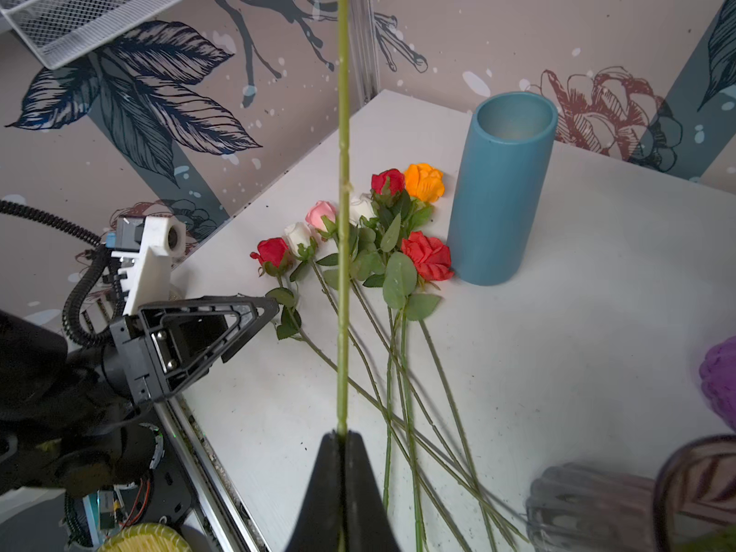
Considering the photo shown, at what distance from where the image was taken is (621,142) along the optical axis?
53.1 centimetres

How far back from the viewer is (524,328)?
16.25 inches

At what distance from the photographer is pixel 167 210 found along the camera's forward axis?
566 millimetres

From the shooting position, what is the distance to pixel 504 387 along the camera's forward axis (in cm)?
38.1

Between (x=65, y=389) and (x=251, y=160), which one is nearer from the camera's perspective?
(x=65, y=389)

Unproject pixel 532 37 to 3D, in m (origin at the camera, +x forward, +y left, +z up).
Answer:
(0.514, -0.260, 0.358)

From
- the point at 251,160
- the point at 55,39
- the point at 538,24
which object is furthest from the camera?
the point at 251,160

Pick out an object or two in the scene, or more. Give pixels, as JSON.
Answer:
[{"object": "smoky pink glass vase", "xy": [581, 497]}]

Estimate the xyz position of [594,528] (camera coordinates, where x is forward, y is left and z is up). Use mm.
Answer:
(237, -159, -168)

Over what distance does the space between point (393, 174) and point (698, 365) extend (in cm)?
43.1

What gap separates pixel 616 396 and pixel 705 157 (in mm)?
366

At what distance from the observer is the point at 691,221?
1.501ft

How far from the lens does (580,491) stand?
26.5cm

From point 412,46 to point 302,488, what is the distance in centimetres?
76.1

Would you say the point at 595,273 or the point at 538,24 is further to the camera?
the point at 538,24

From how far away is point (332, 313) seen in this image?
18.11 inches

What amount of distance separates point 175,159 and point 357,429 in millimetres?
527

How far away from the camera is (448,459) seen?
0.351 m
